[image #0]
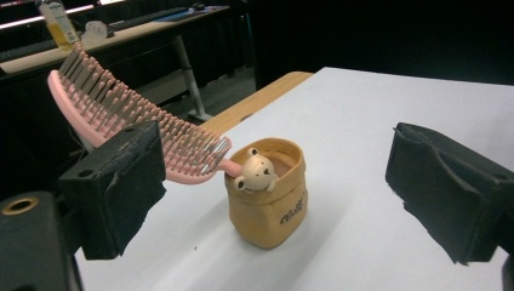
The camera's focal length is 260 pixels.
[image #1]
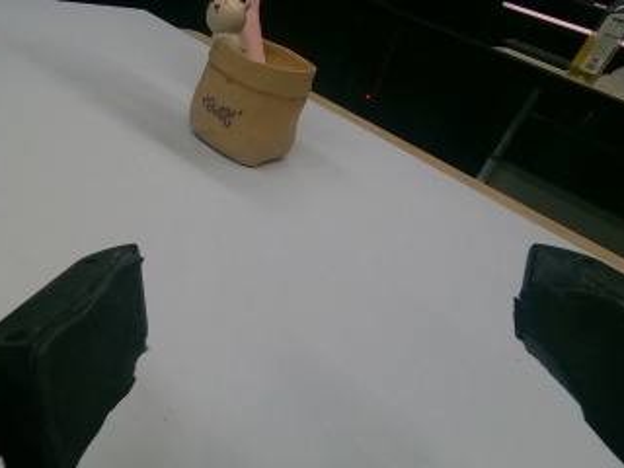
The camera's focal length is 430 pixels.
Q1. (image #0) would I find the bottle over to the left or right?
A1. left

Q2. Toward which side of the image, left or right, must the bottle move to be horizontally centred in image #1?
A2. left

